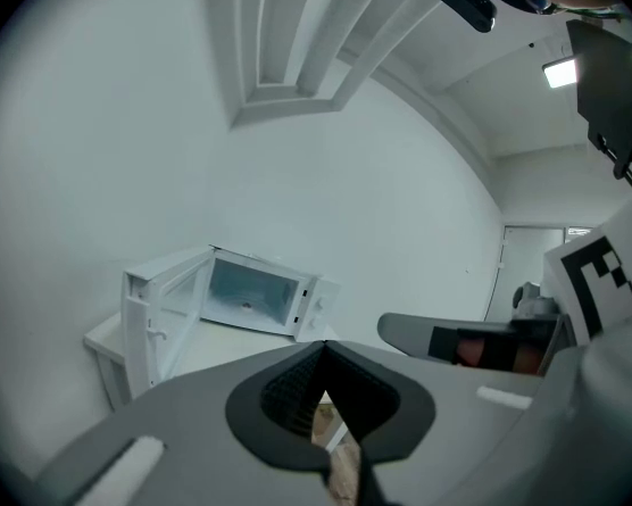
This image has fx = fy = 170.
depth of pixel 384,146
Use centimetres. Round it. 106 cm or so.
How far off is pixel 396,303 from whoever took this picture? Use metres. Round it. It's about 1.17 m away.
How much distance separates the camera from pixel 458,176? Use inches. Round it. Approximately 53 in.
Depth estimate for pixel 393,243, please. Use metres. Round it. The depth is 1.12 m.
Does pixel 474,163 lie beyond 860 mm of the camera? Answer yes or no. Yes
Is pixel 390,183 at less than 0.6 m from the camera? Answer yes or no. No
